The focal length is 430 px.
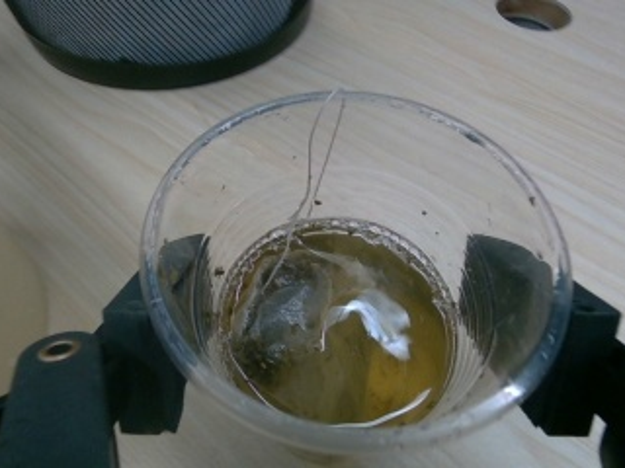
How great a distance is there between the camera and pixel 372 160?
108 millimetres

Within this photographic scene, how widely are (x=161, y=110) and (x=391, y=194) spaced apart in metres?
0.160

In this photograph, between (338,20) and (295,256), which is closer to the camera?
(295,256)

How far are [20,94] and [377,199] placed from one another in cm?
22.1

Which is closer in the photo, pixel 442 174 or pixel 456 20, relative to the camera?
pixel 442 174

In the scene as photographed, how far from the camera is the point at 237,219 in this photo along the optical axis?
0.109 metres

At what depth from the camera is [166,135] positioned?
21.4 centimetres

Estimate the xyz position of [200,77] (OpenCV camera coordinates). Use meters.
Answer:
(-0.062, -0.087, 0.233)

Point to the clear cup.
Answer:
(354,283)

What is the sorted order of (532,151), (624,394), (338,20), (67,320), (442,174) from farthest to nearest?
(338,20) > (532,151) > (67,320) > (442,174) > (624,394)

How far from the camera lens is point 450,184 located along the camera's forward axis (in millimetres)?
101

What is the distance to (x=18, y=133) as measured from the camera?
21.1cm

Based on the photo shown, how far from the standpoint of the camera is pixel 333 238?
12.9 cm

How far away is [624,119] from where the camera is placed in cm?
23.4

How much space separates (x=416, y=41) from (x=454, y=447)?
0.754ft

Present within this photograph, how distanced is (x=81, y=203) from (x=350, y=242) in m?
0.132

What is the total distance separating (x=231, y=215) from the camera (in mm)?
106

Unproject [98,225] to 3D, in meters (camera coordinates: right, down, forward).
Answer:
(-0.094, -0.004, 0.182)
